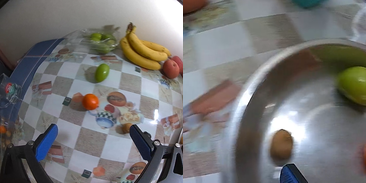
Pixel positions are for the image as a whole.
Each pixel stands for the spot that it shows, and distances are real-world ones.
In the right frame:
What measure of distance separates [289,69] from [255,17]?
10.7cm

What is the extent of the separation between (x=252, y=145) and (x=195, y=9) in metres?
0.217

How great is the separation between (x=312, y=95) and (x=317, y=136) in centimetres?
4.5

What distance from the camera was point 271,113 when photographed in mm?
205

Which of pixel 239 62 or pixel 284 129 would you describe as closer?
pixel 284 129

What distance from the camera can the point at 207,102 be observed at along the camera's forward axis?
21.2 cm

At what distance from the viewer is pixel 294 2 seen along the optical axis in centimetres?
29.0

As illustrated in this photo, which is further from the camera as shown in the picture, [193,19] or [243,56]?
[193,19]

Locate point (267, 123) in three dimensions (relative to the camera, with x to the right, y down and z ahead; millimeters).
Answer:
(-7, 32, 201)

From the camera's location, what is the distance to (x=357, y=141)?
20.2 centimetres

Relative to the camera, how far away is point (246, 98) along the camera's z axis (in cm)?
18.2

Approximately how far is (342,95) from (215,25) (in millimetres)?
188

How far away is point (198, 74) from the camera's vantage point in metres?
0.226

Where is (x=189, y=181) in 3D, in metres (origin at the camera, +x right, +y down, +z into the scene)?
(-0.082, 0.092, 0.174)

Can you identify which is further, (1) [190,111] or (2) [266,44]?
(2) [266,44]

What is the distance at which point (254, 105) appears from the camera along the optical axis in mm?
189

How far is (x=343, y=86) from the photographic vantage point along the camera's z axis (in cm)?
21.1
